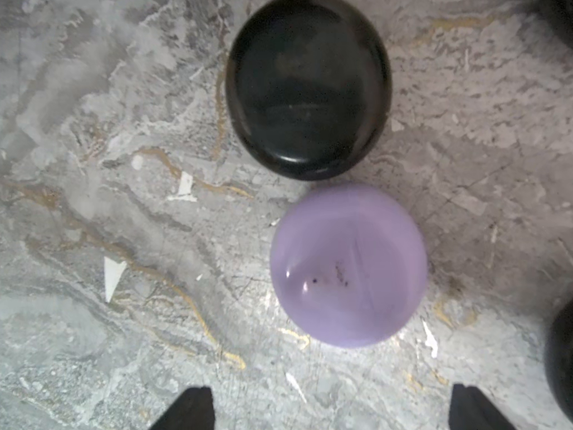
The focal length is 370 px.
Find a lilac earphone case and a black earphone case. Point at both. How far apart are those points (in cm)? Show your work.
Lilac earphone case: pixel (349, 265), depth ≈ 11.0 cm
Black earphone case: pixel (308, 85), depth ≈ 10.2 cm
Gap in the image plane ≈ 4.9 cm
Depth gap = 11.0 − 10.2 = 0.8 cm
Total distance = √(gap in the image plane² + depth gap²) = √(4.9² + 0.8²) = 5.0 cm
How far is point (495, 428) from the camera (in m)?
0.072
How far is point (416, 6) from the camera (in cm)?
11.2
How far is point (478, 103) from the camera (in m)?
0.114
